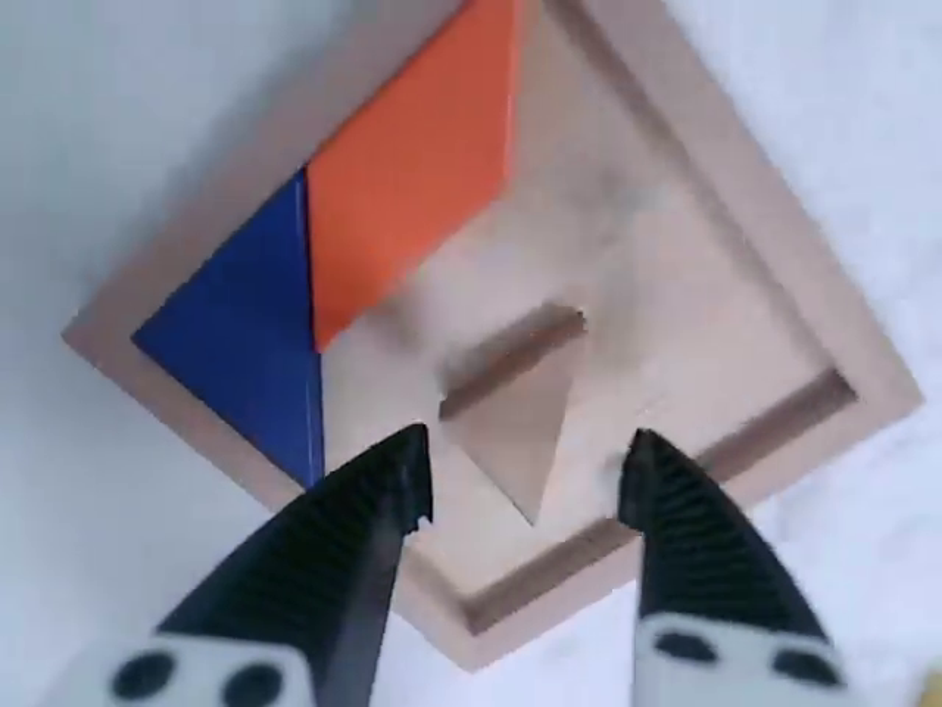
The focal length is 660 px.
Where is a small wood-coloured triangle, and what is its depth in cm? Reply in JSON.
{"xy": [514, 421], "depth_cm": 13.4}
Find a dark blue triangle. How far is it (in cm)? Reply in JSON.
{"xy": [243, 340], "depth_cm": 12.6}
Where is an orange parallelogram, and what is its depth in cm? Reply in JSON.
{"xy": [421, 192], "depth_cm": 11.4}
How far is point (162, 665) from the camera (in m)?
0.07
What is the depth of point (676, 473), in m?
0.11
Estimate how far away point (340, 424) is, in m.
0.14
